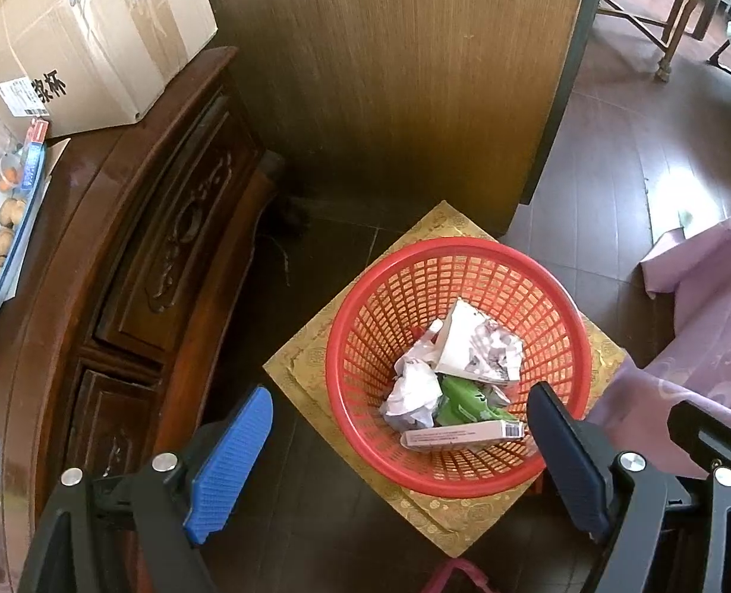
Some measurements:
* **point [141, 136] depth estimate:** 11.9 in
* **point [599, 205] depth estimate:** 26.6 in
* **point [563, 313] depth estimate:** 10.7 in
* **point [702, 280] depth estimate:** 18.6 in
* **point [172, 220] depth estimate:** 14.2 in
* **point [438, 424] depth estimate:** 14.2 in
